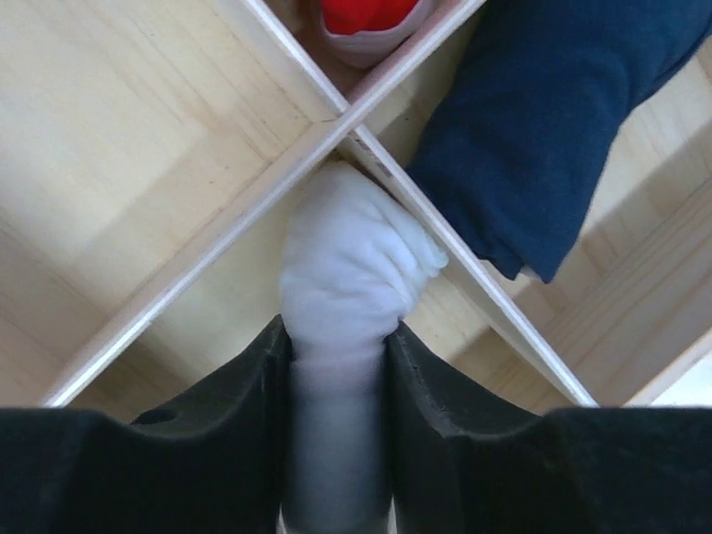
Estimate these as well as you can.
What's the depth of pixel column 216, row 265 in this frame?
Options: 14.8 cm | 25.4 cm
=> 14.8 cm
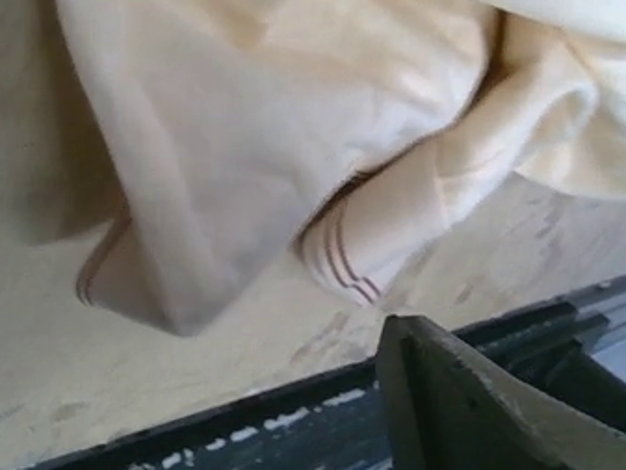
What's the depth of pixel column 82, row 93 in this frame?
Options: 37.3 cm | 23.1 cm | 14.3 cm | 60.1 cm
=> 14.3 cm
